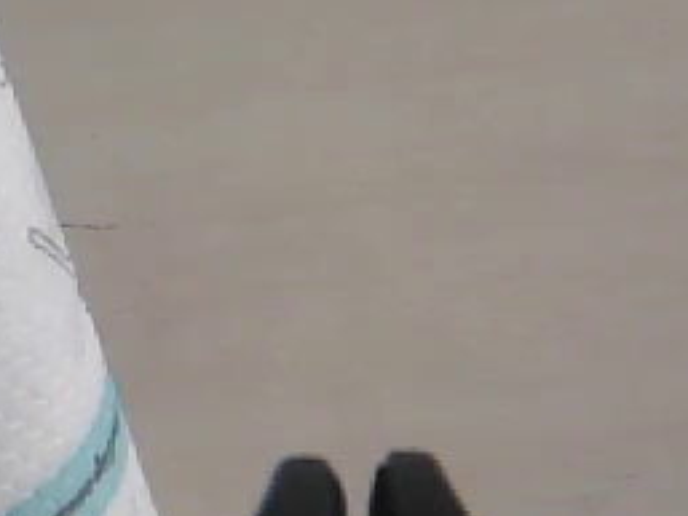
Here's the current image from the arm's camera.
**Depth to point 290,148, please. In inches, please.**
I'd say 19.9 in.

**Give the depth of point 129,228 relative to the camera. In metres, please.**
Looks like 0.480 m.

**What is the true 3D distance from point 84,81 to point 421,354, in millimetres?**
The distance is about 251 mm.

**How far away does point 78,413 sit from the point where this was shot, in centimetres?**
It's 27.6 cm away.

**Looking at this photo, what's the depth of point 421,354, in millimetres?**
Close to 397 mm.

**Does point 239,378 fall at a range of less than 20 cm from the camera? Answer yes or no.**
no

